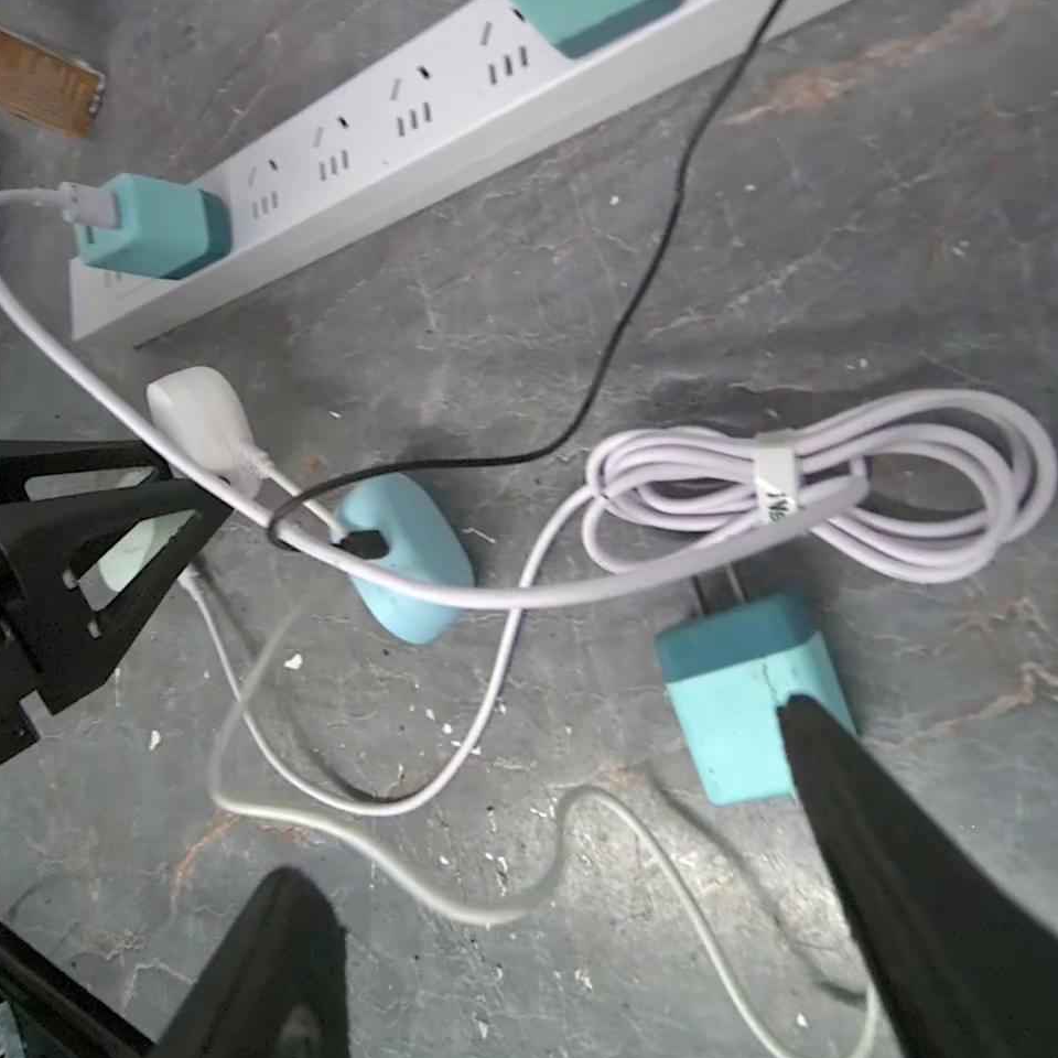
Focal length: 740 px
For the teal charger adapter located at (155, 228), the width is 4.2 cm.
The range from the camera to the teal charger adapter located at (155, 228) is 32.0 cm.
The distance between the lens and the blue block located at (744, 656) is 20.5 cm.
